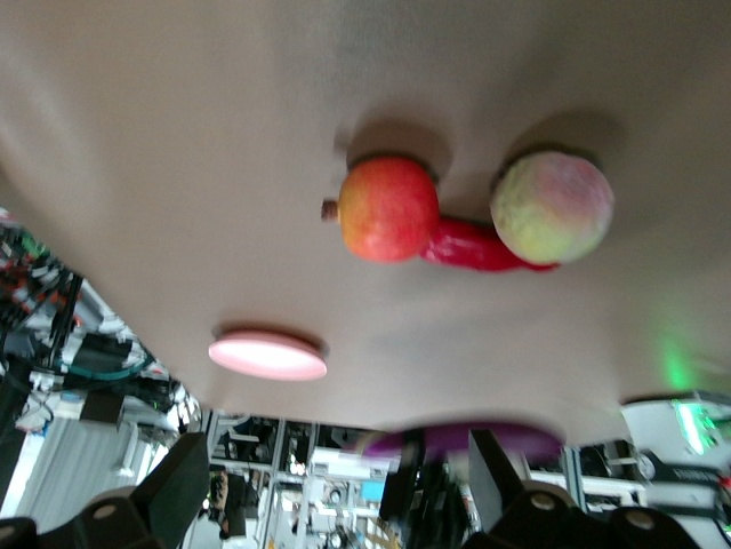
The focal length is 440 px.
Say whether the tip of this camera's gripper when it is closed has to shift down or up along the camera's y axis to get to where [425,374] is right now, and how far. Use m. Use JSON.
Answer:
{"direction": "down", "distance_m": 0.123}

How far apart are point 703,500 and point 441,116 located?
0.838 meters

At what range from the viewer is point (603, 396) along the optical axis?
0.855 meters

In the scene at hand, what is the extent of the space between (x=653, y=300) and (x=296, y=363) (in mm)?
533

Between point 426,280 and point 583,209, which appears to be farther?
point 426,280

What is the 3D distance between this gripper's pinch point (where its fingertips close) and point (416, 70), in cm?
21.5

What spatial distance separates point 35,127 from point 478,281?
1.402 ft

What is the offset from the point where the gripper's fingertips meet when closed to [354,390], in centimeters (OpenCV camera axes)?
(-2.0, 19.3, 81.5)

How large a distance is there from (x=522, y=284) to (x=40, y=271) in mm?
609

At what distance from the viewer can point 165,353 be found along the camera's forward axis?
2.839ft

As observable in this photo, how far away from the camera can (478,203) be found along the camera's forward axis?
1.223 ft

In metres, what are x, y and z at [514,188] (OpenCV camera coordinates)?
(0.099, -0.060, 0.298)

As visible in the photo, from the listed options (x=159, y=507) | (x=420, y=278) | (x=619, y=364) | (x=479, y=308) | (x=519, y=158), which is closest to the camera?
(x=159, y=507)

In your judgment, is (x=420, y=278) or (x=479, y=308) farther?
(x=479, y=308)

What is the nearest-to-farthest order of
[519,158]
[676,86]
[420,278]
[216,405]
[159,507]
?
1. [159,507]
2. [676,86]
3. [519,158]
4. [420,278]
5. [216,405]

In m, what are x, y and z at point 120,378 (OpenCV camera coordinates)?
(-0.532, 0.218, 0.942)

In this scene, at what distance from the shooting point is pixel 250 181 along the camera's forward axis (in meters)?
0.374

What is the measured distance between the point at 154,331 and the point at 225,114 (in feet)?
1.806

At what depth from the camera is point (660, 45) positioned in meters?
0.239

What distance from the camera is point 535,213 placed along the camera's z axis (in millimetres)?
286

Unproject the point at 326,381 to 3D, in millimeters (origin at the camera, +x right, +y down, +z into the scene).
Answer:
(-90, 223, 939)

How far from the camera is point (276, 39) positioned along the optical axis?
10.12 inches

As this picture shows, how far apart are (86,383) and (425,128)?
103.5 cm

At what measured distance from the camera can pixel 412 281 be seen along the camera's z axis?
0.509 metres

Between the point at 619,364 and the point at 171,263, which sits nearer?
the point at 171,263

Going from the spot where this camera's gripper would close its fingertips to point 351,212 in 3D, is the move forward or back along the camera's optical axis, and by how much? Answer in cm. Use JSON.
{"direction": "forward", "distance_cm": 14.6}

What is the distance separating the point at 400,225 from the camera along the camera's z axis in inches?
12.14
